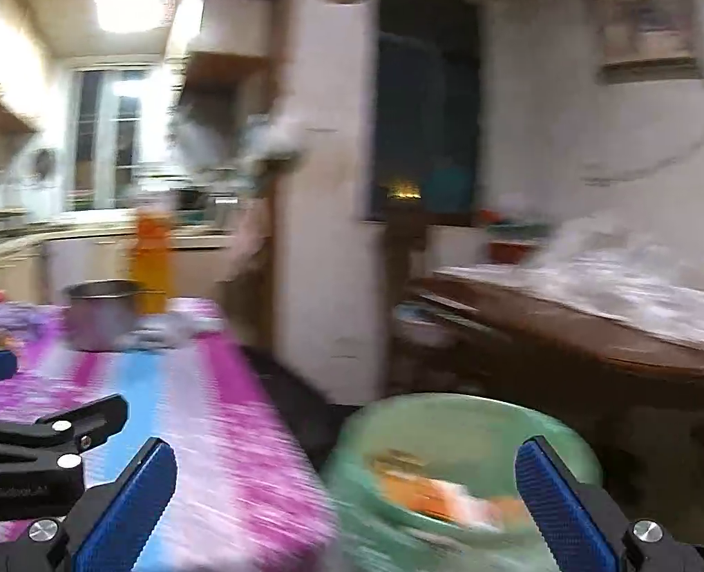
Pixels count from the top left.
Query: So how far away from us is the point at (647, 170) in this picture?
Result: I'd estimate 149.0 centimetres.
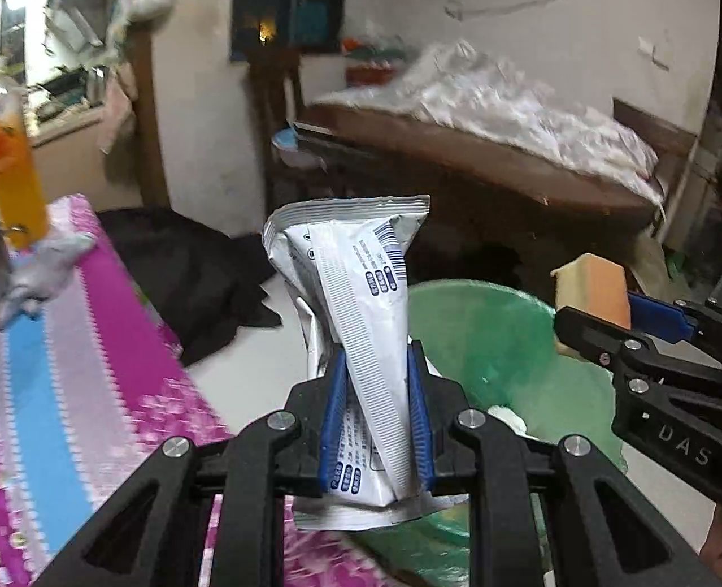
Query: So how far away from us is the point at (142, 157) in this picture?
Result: I'd estimate 115.2 centimetres.
